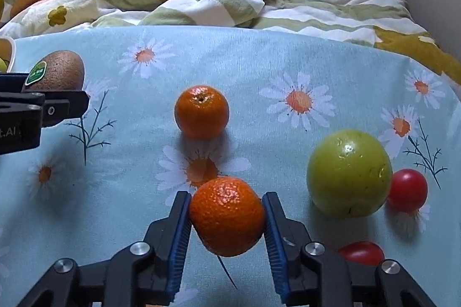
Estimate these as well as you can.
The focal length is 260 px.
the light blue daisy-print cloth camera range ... 226 millimeters
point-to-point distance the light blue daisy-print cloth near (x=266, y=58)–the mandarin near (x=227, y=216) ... 167 millimeters
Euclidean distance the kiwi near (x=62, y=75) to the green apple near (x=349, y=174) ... 181 millimeters
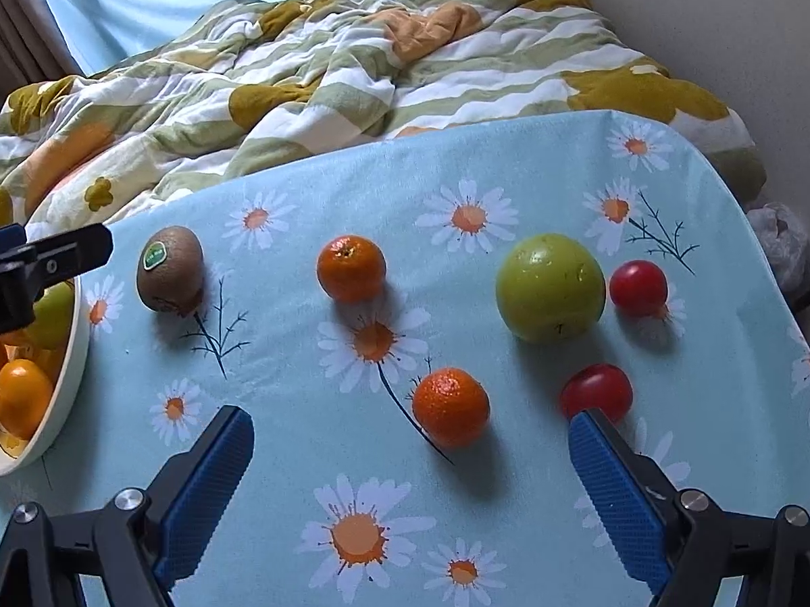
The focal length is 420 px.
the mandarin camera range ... 165 millimeters
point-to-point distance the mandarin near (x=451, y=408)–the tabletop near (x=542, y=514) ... 71 millimeters
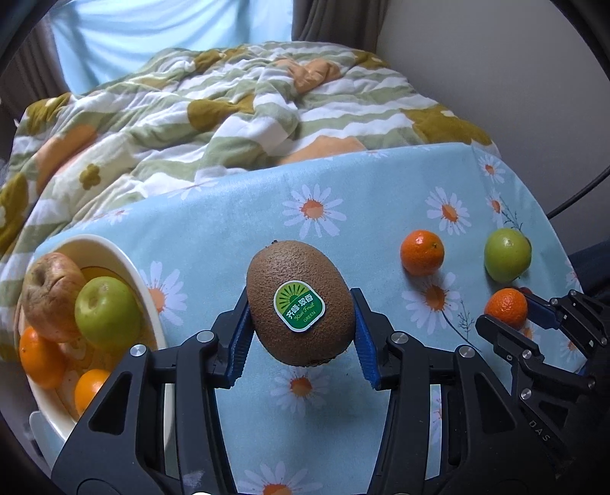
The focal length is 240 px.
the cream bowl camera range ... 118 millimeters
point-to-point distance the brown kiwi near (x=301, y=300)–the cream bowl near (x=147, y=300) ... 100 millimeters
